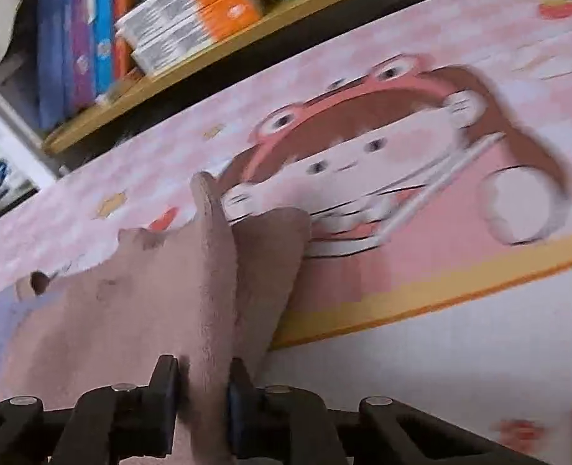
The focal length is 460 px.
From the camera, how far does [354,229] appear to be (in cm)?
21.6

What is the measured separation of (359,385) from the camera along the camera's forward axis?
15.6 cm

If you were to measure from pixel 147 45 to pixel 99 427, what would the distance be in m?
0.474

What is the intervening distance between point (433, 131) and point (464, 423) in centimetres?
16.0

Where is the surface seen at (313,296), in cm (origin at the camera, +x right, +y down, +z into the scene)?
(1.2, 2.7, 19.6)

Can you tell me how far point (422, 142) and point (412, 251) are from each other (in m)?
0.076

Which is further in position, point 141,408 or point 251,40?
point 251,40

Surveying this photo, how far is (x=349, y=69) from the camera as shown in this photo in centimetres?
34.8

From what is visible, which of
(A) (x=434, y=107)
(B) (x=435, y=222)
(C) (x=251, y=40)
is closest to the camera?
(B) (x=435, y=222)

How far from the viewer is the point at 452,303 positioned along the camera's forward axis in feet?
0.530

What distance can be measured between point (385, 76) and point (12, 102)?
1.586 feet

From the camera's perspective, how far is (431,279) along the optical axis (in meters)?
0.174

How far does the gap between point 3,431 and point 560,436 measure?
139mm

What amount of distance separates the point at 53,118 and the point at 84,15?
167 mm

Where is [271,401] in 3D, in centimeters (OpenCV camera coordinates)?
(-0.2, 3.5, 9.1)

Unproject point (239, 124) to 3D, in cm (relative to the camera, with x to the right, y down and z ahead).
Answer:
(-3.6, -8.9, 37.3)

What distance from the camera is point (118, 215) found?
1.203ft

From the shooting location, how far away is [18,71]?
543 millimetres

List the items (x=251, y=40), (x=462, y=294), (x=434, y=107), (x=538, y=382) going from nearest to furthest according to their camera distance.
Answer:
(x=538, y=382) < (x=462, y=294) < (x=434, y=107) < (x=251, y=40)

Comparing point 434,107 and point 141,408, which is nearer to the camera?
point 141,408

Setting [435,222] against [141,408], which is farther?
[435,222]

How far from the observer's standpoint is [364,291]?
18.6 cm

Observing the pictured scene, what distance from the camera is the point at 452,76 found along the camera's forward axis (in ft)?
0.881
